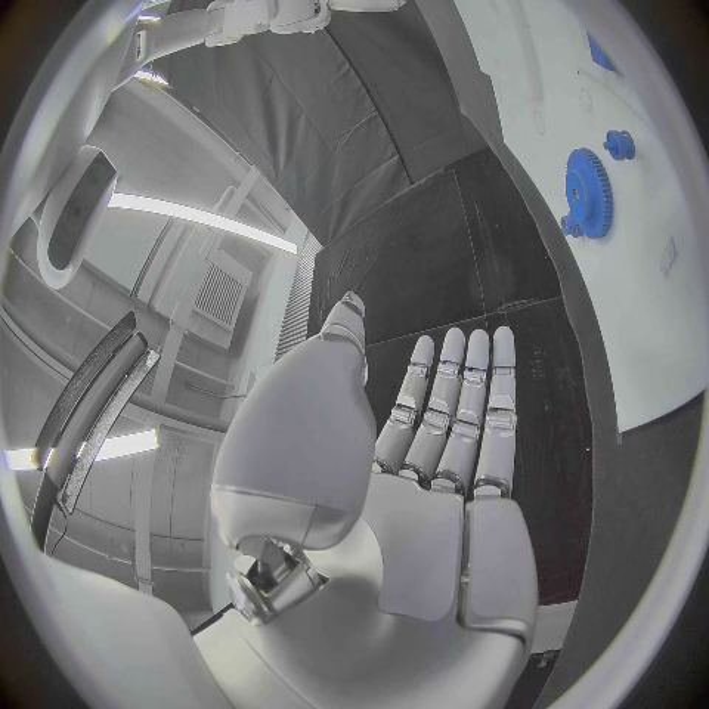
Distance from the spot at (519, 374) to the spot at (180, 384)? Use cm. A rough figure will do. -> 243 centimeters
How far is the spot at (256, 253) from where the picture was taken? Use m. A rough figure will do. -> 2.26 meters
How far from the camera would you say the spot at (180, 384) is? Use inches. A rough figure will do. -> 59 inches
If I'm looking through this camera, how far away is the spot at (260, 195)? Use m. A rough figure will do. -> 2.20 meters
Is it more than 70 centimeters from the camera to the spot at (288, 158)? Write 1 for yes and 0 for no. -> 1
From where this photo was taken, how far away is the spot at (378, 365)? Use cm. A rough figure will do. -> 82 centimeters
